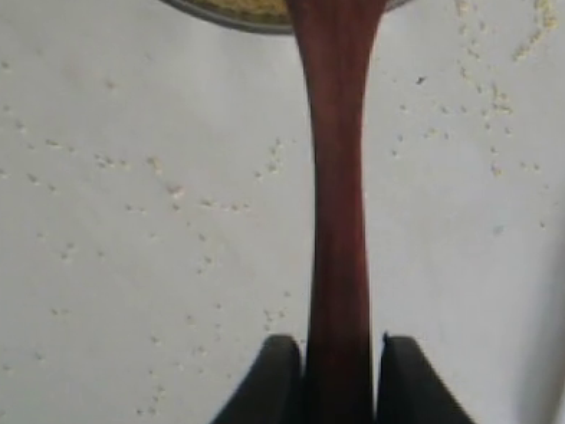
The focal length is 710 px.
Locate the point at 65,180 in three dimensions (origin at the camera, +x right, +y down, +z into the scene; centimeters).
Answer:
(-7.6, -1.1, 25.9)

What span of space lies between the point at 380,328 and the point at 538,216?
3.29 inches

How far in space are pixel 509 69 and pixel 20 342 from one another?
21.4 centimetres

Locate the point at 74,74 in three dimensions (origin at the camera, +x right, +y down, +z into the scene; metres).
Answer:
(-0.071, -0.047, 0.249)

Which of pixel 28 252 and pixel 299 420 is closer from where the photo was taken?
pixel 299 420

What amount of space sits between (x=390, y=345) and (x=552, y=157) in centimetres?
20.9

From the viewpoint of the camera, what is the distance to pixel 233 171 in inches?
10.58

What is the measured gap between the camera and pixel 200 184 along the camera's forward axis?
0.879 ft

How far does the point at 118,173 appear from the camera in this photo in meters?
0.26

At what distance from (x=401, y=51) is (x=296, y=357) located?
0.19 meters

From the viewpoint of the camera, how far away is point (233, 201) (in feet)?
0.89

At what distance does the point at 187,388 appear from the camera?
291mm

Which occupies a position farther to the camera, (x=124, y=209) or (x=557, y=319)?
(x=557, y=319)

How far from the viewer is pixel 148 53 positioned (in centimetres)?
25.2

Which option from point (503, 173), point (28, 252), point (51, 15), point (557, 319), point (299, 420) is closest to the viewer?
point (299, 420)

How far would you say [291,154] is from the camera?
0.27 m

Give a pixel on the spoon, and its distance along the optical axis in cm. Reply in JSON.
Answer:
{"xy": [335, 144], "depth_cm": 11.1}

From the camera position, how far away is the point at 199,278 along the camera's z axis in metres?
0.28
